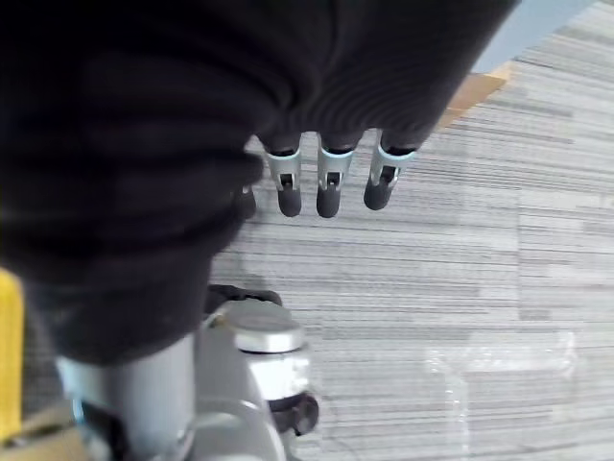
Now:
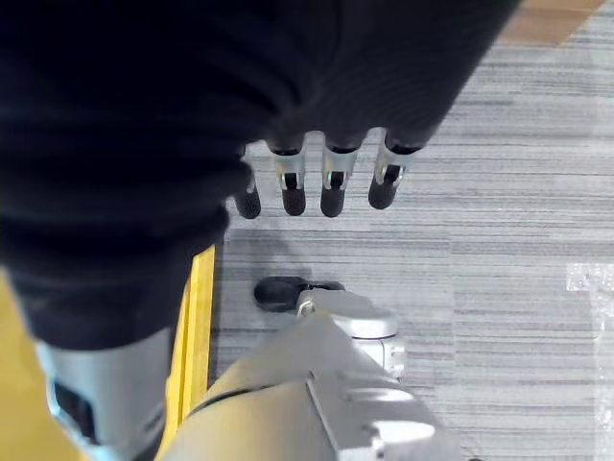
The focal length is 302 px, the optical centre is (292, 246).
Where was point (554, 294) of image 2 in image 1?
[413, 377]
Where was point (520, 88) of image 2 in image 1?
hidden
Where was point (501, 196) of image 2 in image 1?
[369, 282]
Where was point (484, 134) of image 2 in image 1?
[356, 220]
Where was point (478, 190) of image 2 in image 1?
[348, 276]
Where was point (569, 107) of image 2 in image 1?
[439, 194]
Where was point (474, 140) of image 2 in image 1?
[346, 226]
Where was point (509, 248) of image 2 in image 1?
[375, 333]
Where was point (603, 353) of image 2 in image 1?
[455, 430]
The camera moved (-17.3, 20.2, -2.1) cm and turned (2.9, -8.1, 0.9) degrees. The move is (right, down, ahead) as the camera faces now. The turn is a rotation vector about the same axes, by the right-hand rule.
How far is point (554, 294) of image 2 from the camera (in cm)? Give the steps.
In image 1: (413, 377)
Lens distortion: small
Corrected for the turn = (413, 377) rotated by (-2.9, 8.1, -0.9) degrees = (472, 404)
Parallax in y = 404 − 294 = 110 px
Pixels from centre = 404 − 246 = 158 px
Depth = (focal length × move down − pixels from centre × move ahead) / parallax = (302 × 20.2 − 158 × (-2.1)) / 110 = (6100.4 − (-331.8)) / 110 = 6432.2 / 110 = 58.5 cm
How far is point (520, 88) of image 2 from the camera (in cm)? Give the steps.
In image 1: hidden, so can't triangulate
Estimated depth ≈ 61.7 cm
